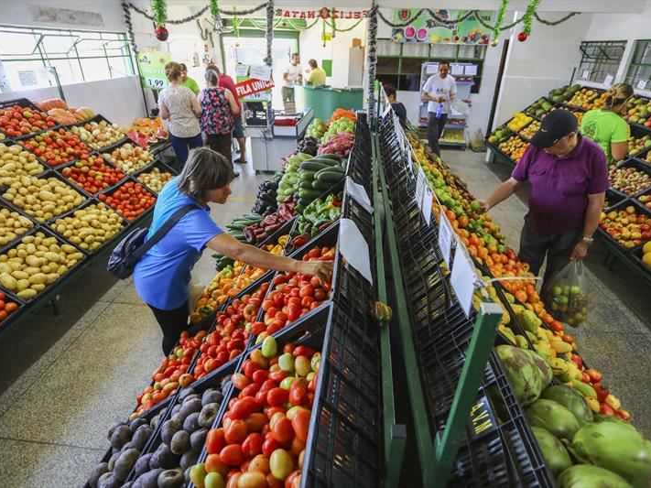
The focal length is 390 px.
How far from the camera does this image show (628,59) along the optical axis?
7005mm

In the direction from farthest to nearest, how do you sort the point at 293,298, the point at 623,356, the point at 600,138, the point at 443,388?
the point at 600,138 → the point at 623,356 → the point at 293,298 → the point at 443,388

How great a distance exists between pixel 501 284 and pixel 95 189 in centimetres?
480

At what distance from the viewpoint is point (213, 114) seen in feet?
21.4

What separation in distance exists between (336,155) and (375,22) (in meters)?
5.03

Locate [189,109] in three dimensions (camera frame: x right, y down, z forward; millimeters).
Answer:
(-2163, -2153, 6207)

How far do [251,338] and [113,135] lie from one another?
5521mm

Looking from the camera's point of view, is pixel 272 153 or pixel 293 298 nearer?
pixel 293 298

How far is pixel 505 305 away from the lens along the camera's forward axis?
6.67ft

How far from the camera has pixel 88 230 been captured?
416 centimetres

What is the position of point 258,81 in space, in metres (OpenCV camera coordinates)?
(-1.16, -2.84, 6.73)

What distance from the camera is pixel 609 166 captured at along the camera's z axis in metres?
5.46

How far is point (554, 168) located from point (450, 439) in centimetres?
254

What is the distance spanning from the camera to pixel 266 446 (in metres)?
1.27

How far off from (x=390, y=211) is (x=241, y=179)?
543cm

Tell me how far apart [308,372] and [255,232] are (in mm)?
2062

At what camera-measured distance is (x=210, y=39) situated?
1424 centimetres

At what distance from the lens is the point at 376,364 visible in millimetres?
1503

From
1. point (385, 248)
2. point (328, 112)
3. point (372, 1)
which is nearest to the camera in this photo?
point (385, 248)

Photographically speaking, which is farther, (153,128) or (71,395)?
(153,128)

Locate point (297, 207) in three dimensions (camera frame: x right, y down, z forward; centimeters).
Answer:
(-24, -31, 329)

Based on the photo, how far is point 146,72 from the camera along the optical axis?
23.3ft

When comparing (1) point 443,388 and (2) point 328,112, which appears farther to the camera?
(2) point 328,112
